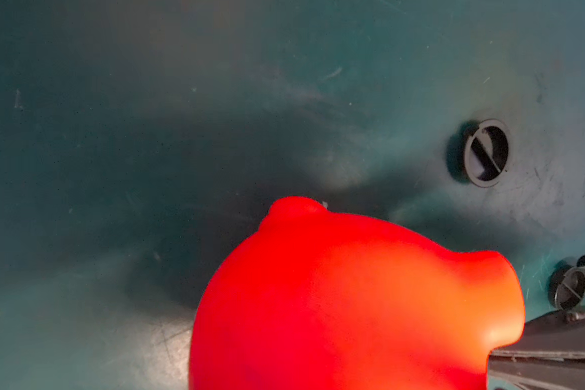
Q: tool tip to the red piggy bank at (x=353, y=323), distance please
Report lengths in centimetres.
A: Roughly 2.0 centimetres
